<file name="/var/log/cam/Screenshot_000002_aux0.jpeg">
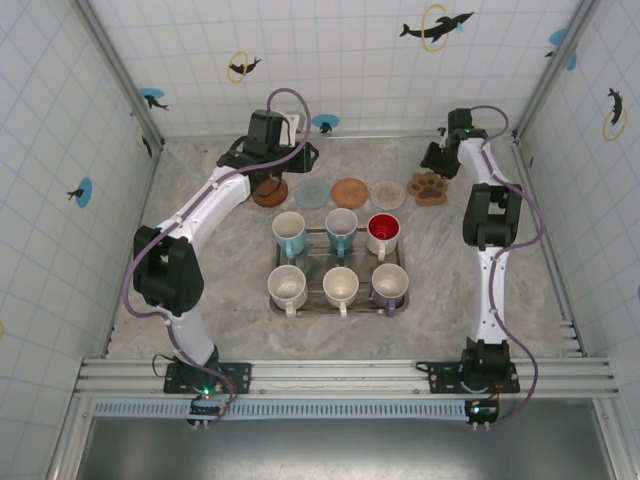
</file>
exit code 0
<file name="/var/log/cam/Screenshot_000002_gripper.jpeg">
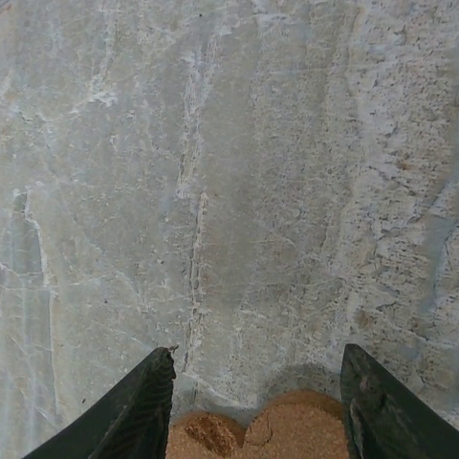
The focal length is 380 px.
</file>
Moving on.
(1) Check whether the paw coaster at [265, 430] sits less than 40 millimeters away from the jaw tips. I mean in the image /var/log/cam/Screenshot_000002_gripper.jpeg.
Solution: Yes.
